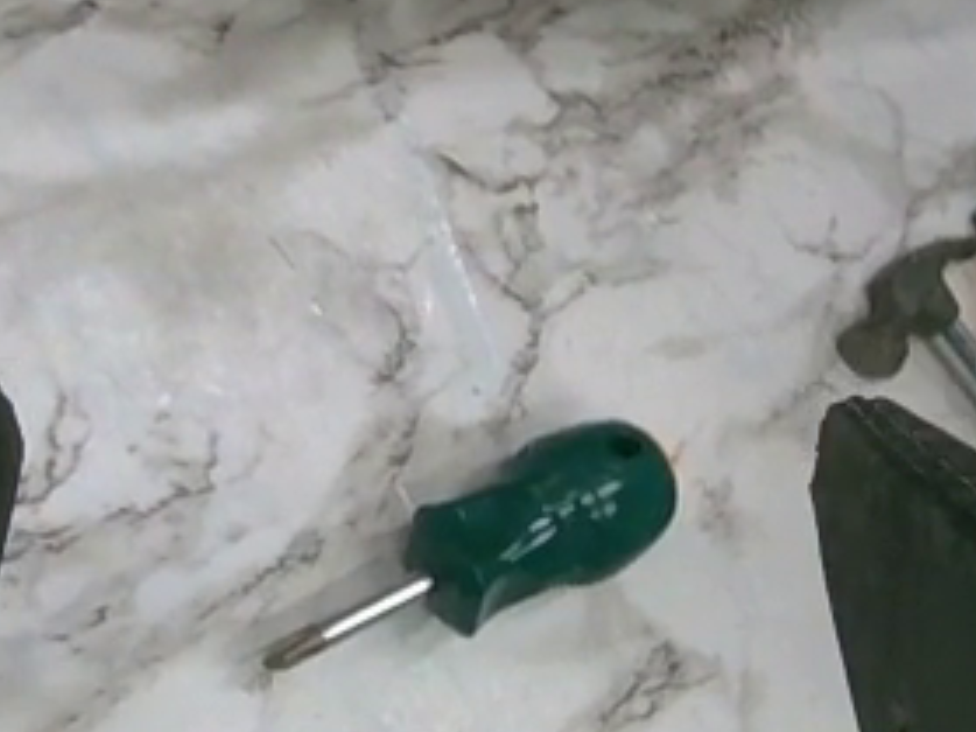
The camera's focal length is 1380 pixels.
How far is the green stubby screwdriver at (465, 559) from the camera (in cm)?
28.5
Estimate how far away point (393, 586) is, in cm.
29.5
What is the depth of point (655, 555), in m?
0.332
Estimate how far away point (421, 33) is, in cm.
33.8
